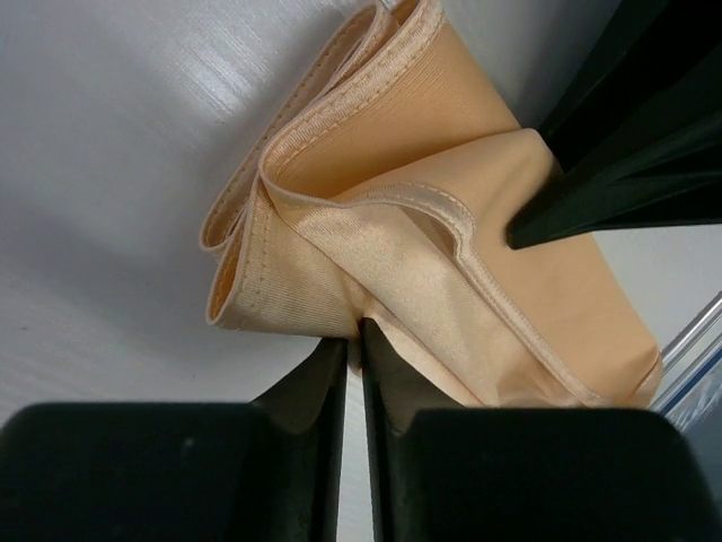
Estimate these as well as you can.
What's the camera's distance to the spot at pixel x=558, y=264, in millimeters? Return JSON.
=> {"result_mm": 173}
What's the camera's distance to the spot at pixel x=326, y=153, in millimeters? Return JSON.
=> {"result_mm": 112}
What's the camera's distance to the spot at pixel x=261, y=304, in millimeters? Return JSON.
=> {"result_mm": 106}
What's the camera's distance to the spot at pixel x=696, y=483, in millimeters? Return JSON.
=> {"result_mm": 31}
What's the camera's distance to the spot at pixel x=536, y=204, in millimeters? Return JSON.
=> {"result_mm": 140}
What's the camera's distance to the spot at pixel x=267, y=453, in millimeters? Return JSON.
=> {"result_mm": 40}
